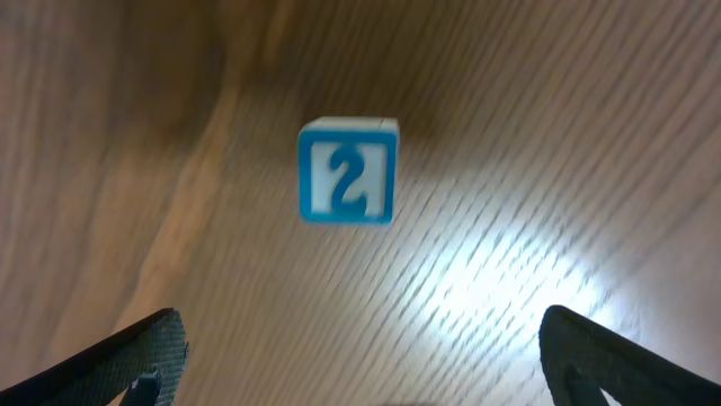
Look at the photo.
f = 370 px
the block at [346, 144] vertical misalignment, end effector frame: 4 cm up
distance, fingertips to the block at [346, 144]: 5 cm
